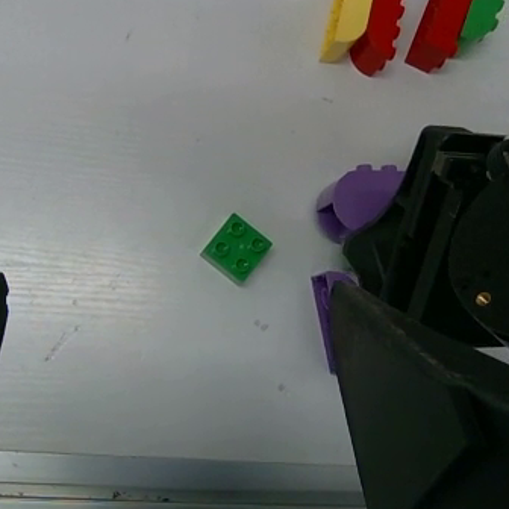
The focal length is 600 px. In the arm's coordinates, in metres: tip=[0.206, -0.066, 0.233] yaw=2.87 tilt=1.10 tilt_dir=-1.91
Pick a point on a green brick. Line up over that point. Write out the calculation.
Green brick: pixel (237, 250)
Where the gripper would land: (135, 328)
Error right in the image: about 0.061 m
Error up in the image: about 0.046 m
Image right, in the arm's axes = (cos(yaw), sin(yaw)) = (cos(2.87), sin(2.87)) = (-0.963, 0.268)
Image up, in the arm's axes = (-sin(yaw), cos(yaw)) = (-0.268, -0.963)
Move = error right * image right + error up * image up = 0.061 * (-0.963, 0.268) + 0.046 * (-0.268, -0.963) = (-0.071, -0.028) m
New position = tip + move = (0.206, -0.066) + (-0.071, -0.028) = (0.135, -0.094) m
Distance to move = sqrt((-0.071)^2 + (-0.028)^2) = 0.076 m
Lined up already (within 0.02 m)? 0.076 >= 0.02, so no
